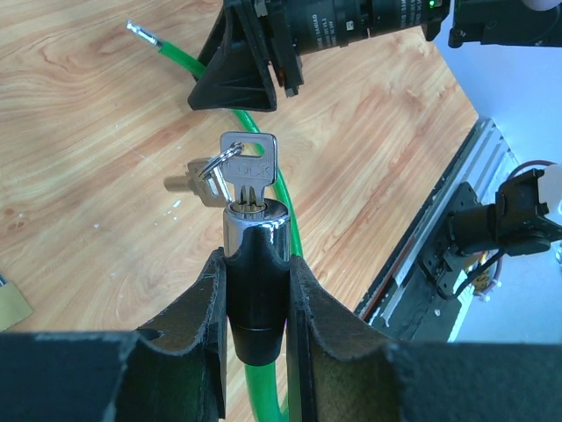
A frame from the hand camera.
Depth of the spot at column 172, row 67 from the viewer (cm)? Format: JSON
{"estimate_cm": 36.4}
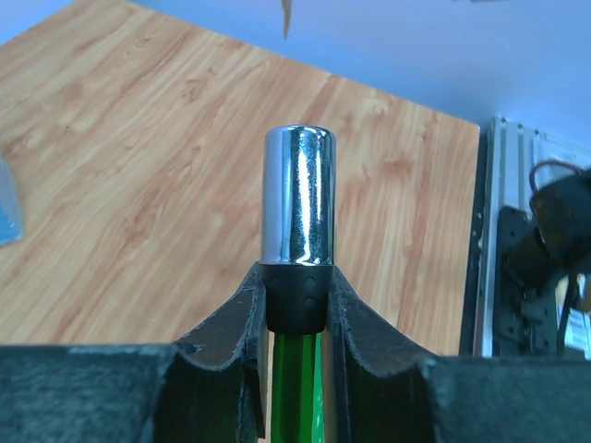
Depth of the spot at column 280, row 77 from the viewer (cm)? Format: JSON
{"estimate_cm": 63.7}
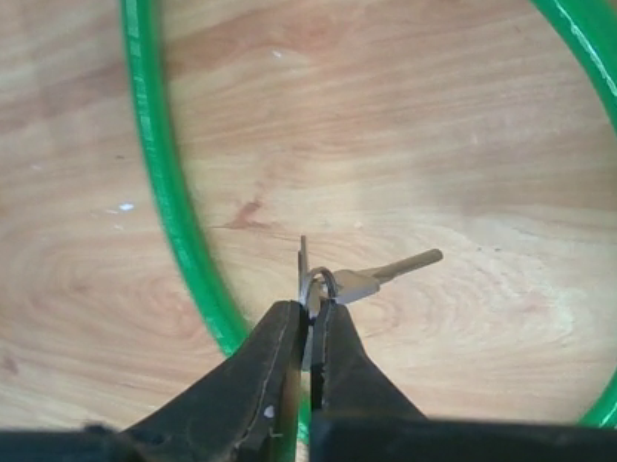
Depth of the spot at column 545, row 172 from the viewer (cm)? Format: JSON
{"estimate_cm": 16.8}
